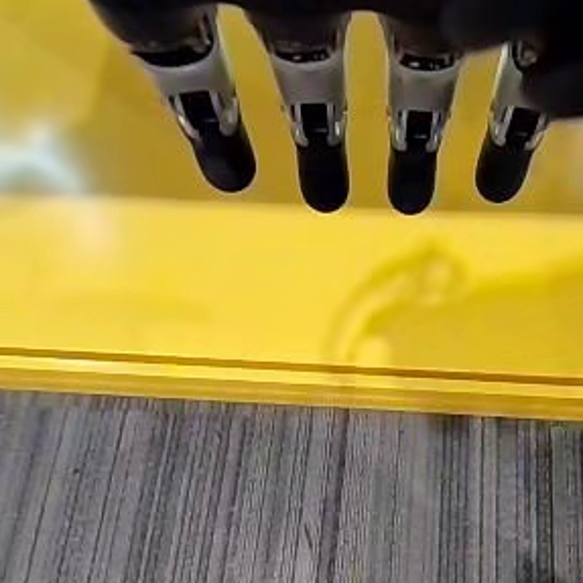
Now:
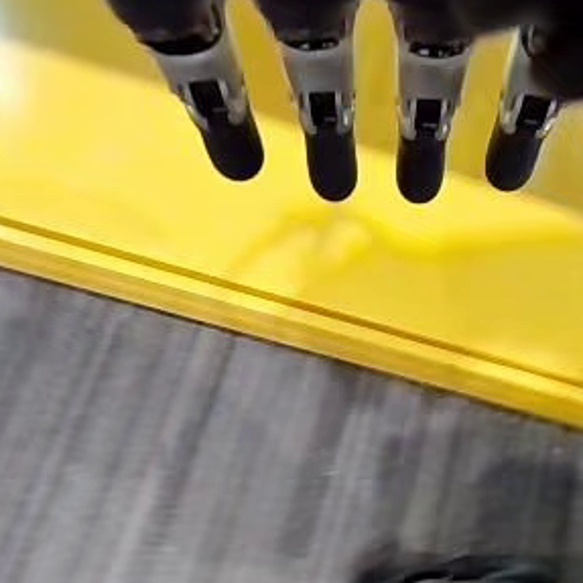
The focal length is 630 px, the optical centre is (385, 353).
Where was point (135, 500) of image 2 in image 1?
out of view
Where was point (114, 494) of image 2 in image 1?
[275, 582]
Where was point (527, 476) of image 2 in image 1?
out of view
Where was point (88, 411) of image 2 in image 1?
[234, 508]
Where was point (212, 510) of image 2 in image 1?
[367, 580]
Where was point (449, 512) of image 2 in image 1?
out of view
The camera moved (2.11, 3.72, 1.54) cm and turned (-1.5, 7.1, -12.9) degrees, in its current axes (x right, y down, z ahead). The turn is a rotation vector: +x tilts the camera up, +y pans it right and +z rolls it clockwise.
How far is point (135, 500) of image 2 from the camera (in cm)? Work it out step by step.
Match in image 1: out of view, so can't triangulate
Depth by eye ≈ 55.8 cm
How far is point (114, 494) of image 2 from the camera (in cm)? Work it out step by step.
Match in image 1: (275, 582)
Lens distortion: small
Corrected for the turn = (275, 582) rotated by (1.5, -7.1, 12.9) degrees = (146, 531)
Disparity in y = 531 - 494 = 37 px
Pixels from centre = 531 - 353 = 178 px
Depth = (focal length · move down - pixels from centre · move ahead) / disparity = (630 · 3.72 - 178 · 1.54) / 37 = (2343.6 - 274.12) / 37 = 2069.48 / 37 = 55.9 cm
